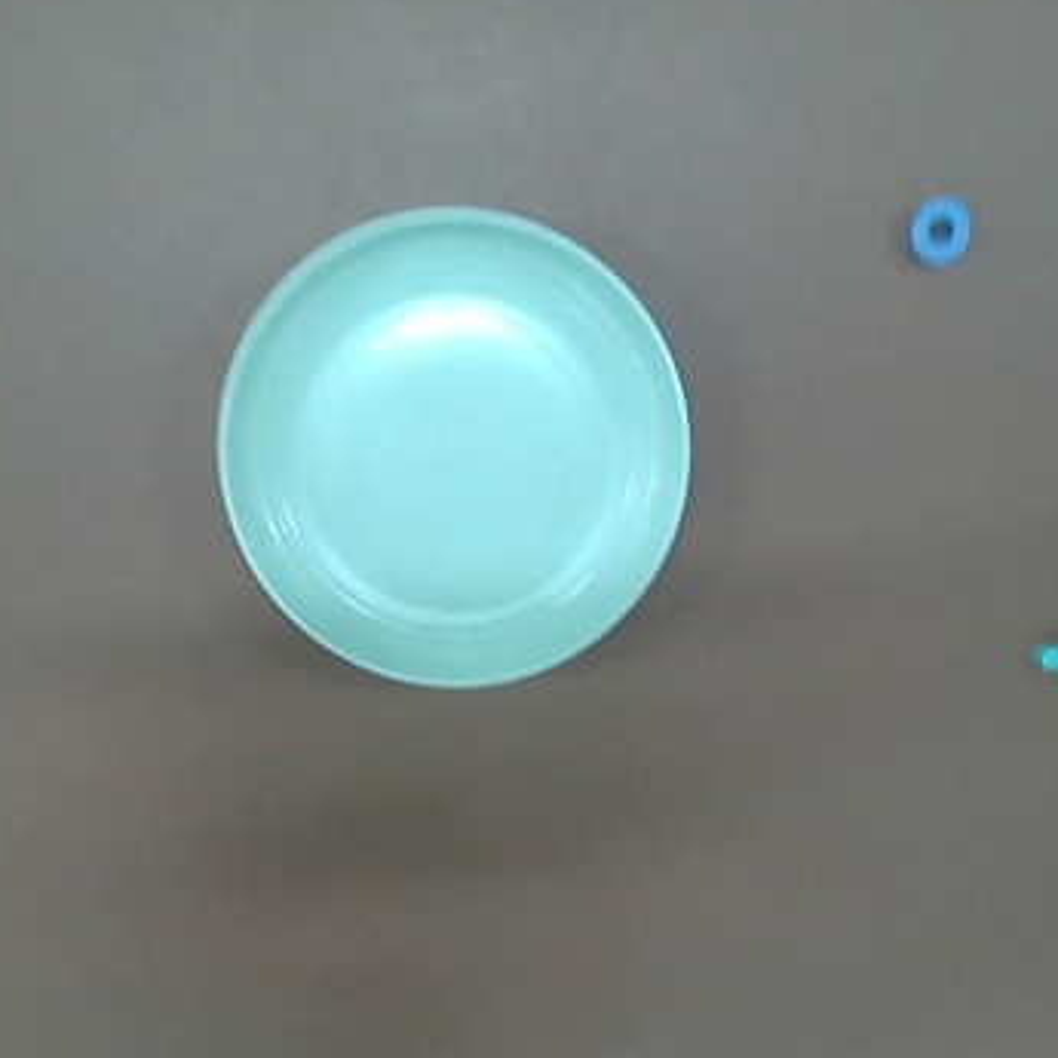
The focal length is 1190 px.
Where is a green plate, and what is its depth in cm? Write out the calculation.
Position in the image: (458, 440)
Edge pixels: (453, 210), (453, 685)
Apparent size = 685 - 210 = 475 px
Physical size: about 19.7 cm
Distance from the camera = focal length * physical size / apparent size = 1190 * 19.7 / 475 = 49.4 cm
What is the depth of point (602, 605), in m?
0.523
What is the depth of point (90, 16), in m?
0.472
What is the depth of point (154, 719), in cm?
55.8
